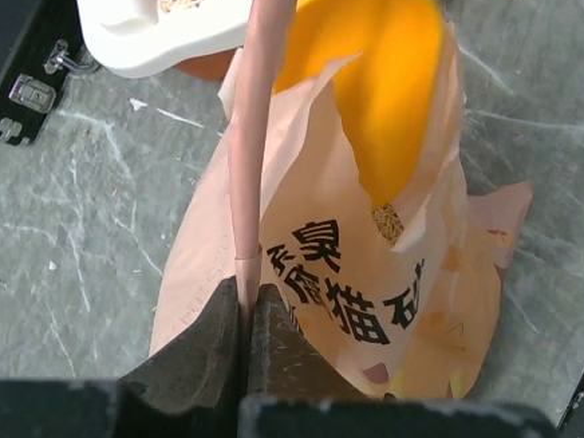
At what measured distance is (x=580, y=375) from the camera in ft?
1.008

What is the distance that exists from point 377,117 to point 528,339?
0.218m

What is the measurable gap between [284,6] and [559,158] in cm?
28.7

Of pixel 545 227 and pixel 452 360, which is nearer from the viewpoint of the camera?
pixel 452 360

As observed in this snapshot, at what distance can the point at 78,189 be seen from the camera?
0.509 metres

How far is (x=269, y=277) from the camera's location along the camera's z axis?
0.148 metres

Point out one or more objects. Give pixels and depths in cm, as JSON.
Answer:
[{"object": "crumpled paper litter bag", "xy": [385, 294], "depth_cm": 17.3}]

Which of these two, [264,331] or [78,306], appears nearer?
[264,331]

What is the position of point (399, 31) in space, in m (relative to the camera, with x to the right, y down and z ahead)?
(0.033, -0.057, 0.161)

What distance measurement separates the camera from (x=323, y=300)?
0.162 meters

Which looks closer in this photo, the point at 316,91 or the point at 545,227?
the point at 316,91

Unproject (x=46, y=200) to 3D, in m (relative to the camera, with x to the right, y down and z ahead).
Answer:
(-0.251, -0.019, 0.526)

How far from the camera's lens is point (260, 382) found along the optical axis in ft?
0.258

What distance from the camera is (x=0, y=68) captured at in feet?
1.626

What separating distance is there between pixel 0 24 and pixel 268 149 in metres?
0.493

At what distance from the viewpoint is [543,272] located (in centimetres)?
32.6

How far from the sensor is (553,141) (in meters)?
0.338

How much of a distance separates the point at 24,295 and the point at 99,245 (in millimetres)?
106
